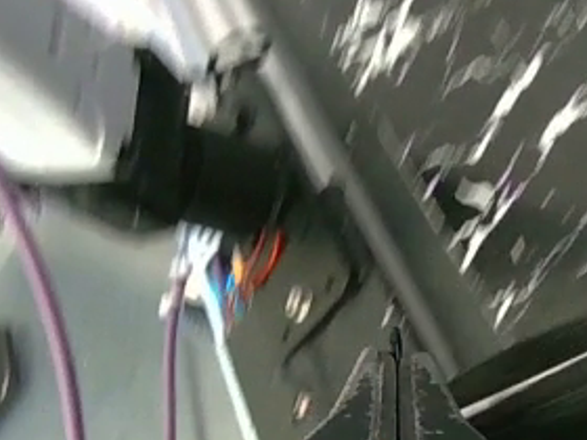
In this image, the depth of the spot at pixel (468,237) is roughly 0.38m.
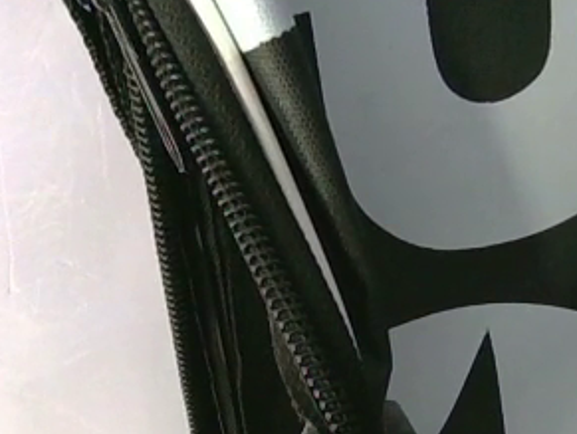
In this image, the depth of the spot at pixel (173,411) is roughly 0.92m.
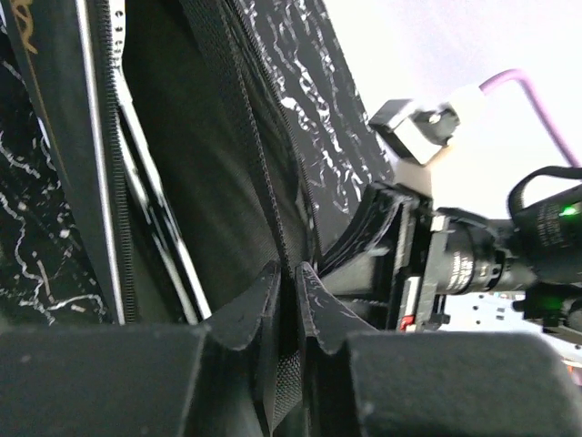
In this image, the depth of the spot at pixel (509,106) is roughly 0.58m.
